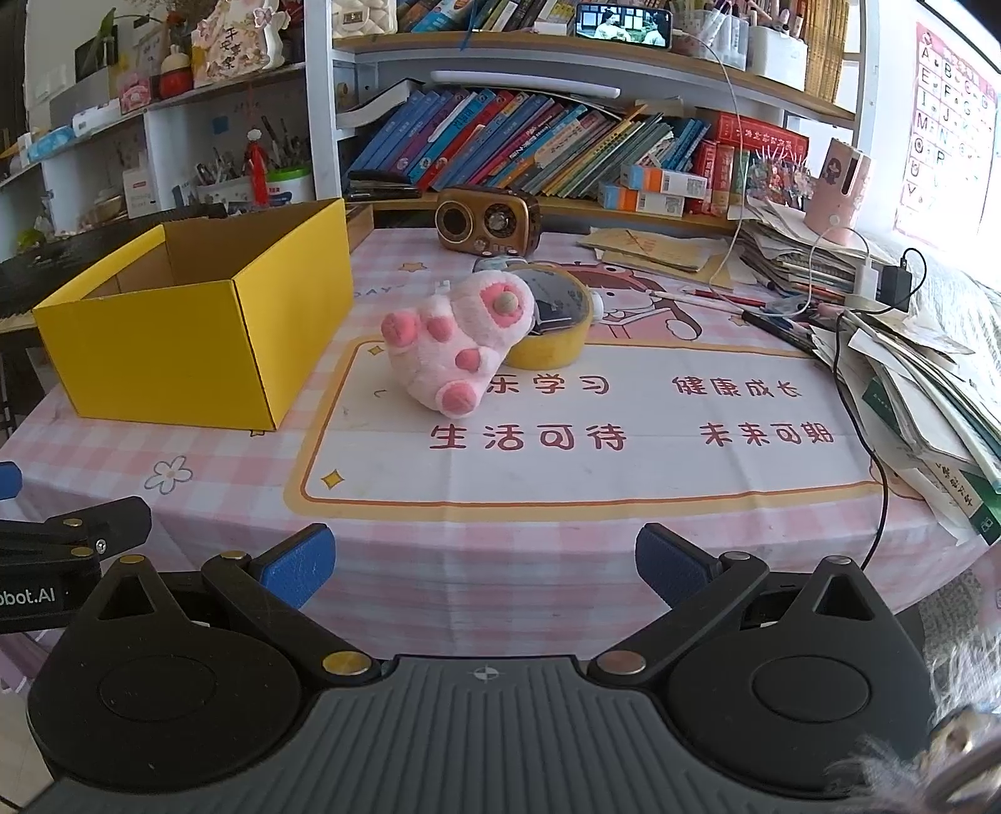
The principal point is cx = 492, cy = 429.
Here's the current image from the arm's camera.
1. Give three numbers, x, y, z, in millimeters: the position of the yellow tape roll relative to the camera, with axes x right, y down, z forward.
(55, -62, 354)
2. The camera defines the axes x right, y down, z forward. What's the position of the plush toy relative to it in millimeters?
(-14, -47, 295)
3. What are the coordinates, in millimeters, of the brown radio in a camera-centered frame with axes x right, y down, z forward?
(8, -244, 552)
